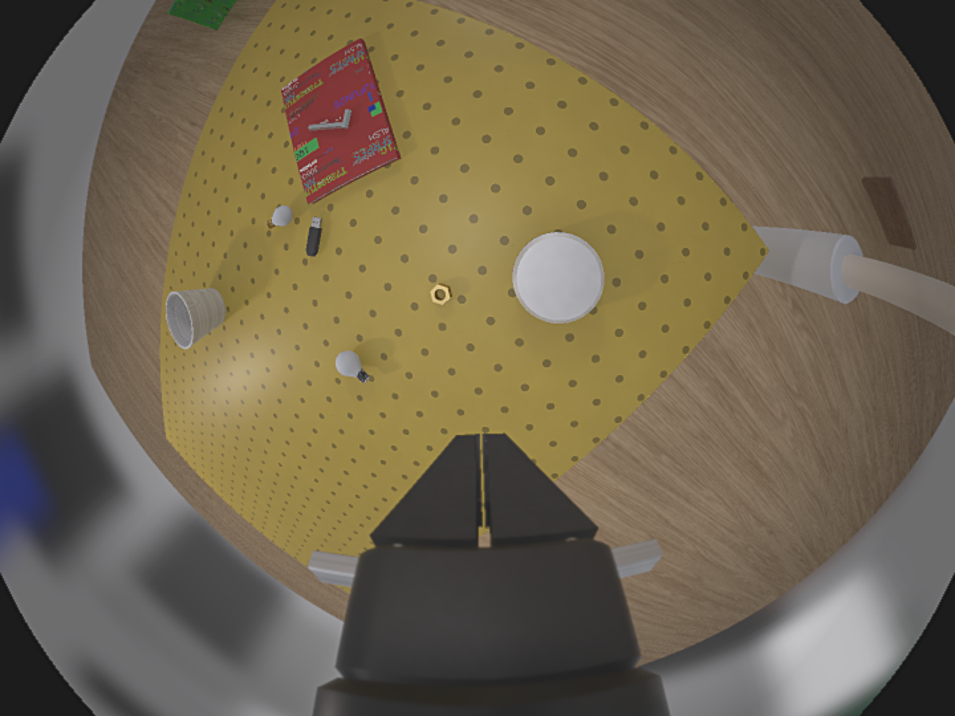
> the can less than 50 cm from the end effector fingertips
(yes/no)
Yes.
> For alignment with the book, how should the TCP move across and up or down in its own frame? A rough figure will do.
17 cm left and 21 cm up.
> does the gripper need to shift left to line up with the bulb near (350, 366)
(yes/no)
Yes.
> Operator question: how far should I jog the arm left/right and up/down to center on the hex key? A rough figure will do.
16 cm left and 18 cm up.
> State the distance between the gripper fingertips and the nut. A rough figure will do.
About 25 cm.
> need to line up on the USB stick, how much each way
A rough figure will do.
19 cm left and 5 cm up.
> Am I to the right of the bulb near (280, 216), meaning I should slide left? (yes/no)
Yes.
